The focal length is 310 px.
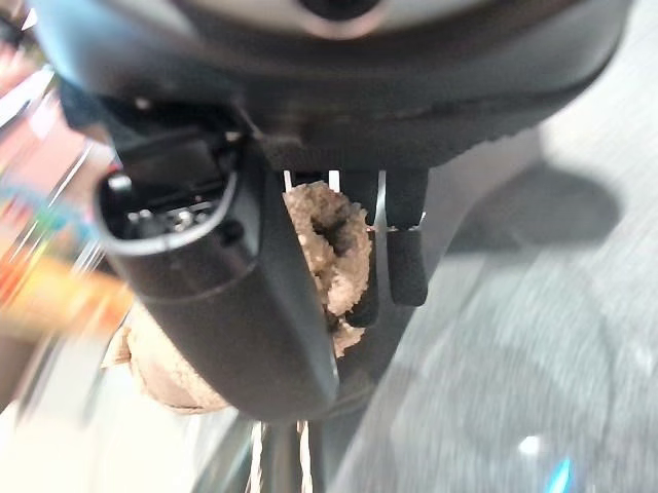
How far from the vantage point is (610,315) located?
12.7 centimetres

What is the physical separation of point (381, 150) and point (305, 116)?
2.0 centimetres

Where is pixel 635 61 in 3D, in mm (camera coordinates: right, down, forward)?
(163, -103, 160)

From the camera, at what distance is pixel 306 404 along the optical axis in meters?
0.09

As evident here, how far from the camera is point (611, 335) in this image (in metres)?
0.12

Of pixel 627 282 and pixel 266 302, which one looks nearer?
pixel 266 302

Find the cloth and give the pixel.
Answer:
(331, 258)

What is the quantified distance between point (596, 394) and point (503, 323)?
4.3cm

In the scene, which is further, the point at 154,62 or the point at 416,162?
the point at 416,162

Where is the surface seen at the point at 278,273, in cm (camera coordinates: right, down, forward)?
(-1.0, 0.4, 6.4)

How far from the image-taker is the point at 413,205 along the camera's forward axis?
11.8 centimetres

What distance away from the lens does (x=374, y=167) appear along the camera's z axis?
0.255ft

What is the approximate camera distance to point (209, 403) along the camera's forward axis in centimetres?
14.3

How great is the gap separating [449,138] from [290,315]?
0.165ft

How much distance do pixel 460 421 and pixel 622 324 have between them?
0.08 m

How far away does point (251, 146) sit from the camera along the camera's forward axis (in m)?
0.06

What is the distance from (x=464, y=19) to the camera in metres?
0.04

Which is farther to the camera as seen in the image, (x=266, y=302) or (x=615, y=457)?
(x=615, y=457)
